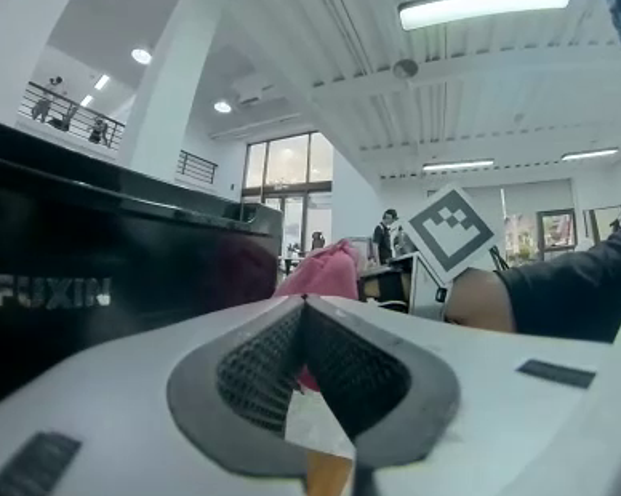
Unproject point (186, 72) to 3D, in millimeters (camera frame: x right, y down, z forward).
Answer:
(-629, -837, 898)

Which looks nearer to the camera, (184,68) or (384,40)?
(184,68)

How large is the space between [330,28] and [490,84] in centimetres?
190.3

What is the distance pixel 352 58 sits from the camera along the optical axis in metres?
1.778

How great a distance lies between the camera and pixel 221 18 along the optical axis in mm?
1095

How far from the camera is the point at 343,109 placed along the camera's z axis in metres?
2.708

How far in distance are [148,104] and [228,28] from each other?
1.043m

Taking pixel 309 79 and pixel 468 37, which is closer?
pixel 468 37

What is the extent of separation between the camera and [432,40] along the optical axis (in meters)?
1.446

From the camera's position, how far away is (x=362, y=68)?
1.905m

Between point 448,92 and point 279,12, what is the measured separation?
2055mm

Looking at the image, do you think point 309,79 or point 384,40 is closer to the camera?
point 384,40

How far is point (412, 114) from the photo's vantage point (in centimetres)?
263.1

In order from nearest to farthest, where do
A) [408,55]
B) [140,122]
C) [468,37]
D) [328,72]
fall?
1. [140,122]
2. [468,37]
3. [408,55]
4. [328,72]

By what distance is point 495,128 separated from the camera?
282.1 cm

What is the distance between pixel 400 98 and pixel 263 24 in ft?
5.884

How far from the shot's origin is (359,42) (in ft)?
5.129

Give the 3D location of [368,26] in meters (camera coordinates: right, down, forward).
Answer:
(0.509, -1.729, 1.380)

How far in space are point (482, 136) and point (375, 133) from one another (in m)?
1.750

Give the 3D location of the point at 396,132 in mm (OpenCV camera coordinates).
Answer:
(1318, -1676, 3226)

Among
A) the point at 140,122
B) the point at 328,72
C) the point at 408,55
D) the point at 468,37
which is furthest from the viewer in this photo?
the point at 328,72

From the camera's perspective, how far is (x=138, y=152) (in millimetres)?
802

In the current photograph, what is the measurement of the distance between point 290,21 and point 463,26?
1.460 metres
